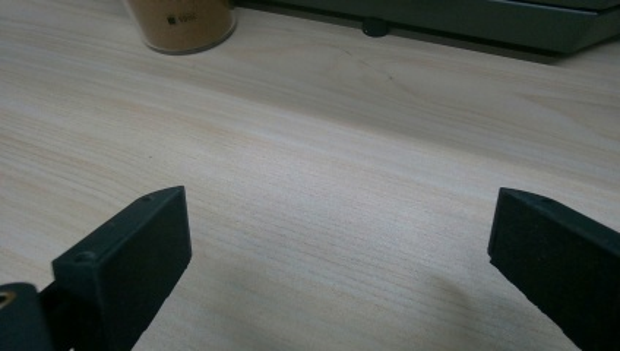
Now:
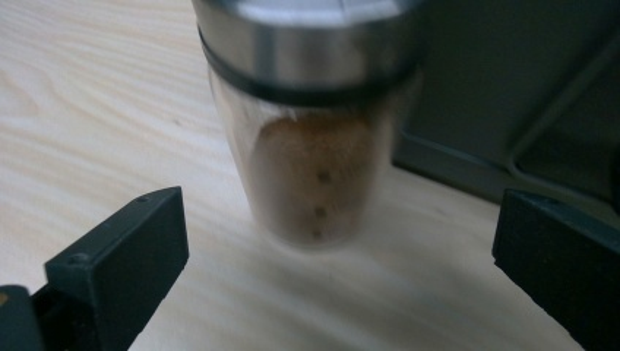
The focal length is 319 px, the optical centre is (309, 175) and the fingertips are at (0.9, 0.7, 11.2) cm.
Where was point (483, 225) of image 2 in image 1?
[321, 34]
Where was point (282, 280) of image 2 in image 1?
[152, 69]
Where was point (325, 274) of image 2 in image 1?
[189, 65]
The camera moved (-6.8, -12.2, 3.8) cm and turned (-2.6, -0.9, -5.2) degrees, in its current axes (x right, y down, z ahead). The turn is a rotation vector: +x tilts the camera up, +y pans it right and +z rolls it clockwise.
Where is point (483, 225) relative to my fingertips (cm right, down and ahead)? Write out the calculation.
In image 1: (321, 34)
Lens distortion: small
Corrected for the turn = (321, 34) rotated by (2.6, 0.9, 5.2) degrees = (340, 18)
Parallax in y = 18 − 225 = -207 px
Pixels from centre = 18 − 175 = -157 px
Depth = (focal length × move down − pixels from centre × move ahead) ÷ parallax = (319 × (-12.2) − (-157) × 3.8) ÷ (-207) = (-3891.8 − (-596.6)) ÷ (-207) = -3295.2 ÷ (-207) = 15.9 cm
Right of the camera = (x − centre x) × depth ÷ focal length = (483 − 309) × 15.9 ÷ 319 = 8.7 cm
Down from the camera = (y − centre y) × depth ÷ focal length = (225 − 175) × 15.9 ÷ 319 = 2.5 cm
Offset = (right, down, depth) − fingertips = (8.7, 2.5, 15.9) − (0.9, 0.7, 11.2) = (7.8, 1.8, 4.7) cm
Between the fingers? no
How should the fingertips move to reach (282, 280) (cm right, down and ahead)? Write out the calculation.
In image 1: (152, 69)
Lens distortion: small
Corrected for the turn = (152, 69) rotated by (2.6, 0.9, 5.2) degrees = (167, 40)
Parallax in y = 40 − 280 = -240 px
Pixels from centre = 40 − 175 = -135 px
Depth = (focal length × move down − pixels from centre × move ahead) ÷ parallax = (319 × (-12.2) − (-135) × 3.8) ÷ (-240) = (-3891.8 − (-513)) ÷ (-240) = -3378.8 ÷ (-240) = 14.1 cm
Right of the camera = (x − centre x) × depth ÷ focal length = (282 − 309) × 14.1 ÷ 319 = -1.2 cm
Down from the camera = (y − centre y) × depth ÷ focal length = (280 − 175) × 14.1 ÷ 319 = 4.6 cm
Offset = (right, down, depth) − fingertips = (-1.2, 4.6, 14.1) − (0.9, 0.7, 11.2) = (-2.1, 3.9, 2.9) cm
Between the fingers? no
